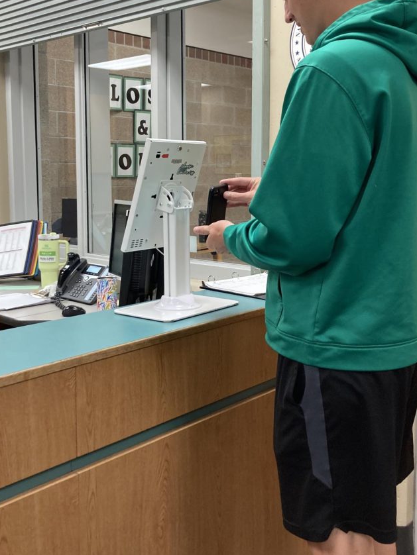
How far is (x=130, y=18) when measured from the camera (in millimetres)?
2897

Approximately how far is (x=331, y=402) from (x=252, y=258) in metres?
0.30

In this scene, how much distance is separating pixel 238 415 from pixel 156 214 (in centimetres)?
57

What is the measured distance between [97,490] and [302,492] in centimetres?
43

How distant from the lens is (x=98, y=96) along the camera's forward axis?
3.67 metres

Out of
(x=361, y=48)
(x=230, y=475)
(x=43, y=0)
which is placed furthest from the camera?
(x=43, y=0)

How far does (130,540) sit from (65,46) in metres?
3.25

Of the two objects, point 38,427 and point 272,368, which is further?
point 272,368

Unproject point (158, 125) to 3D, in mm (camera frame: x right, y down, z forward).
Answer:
(-251, -768, 3169)

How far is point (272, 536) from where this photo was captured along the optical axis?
1843 mm

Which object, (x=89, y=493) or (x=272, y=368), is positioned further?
(x=272, y=368)

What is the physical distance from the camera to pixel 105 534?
1.36 metres

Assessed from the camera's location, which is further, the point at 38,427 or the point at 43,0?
the point at 43,0

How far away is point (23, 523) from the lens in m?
1.20

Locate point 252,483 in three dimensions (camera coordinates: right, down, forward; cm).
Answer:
(12, 56, 177)

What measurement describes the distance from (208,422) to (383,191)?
763mm

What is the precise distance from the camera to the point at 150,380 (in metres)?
1.43

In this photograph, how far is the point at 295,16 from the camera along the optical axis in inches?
49.4

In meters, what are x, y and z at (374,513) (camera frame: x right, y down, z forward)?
(0.30, 0.43, 1.19)

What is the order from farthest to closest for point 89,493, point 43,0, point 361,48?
point 43,0 > point 89,493 > point 361,48

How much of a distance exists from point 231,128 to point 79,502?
127 inches

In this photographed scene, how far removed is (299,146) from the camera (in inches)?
42.8

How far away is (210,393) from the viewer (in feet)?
5.25
